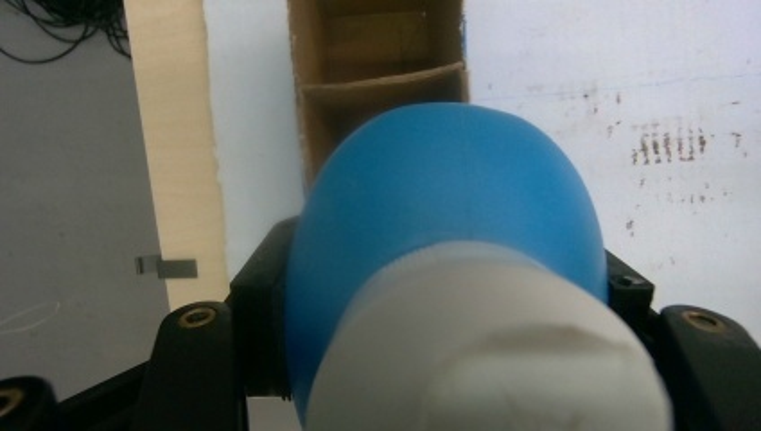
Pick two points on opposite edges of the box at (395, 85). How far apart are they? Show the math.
True size ≈ 9.8 cm
Edges: (296, 93), (465, 80)
Apparent size = √((465 - 296)² + (93 - 80)²) = 169 px
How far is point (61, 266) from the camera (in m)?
1.156
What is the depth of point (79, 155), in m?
1.118
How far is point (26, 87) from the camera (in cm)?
110.3
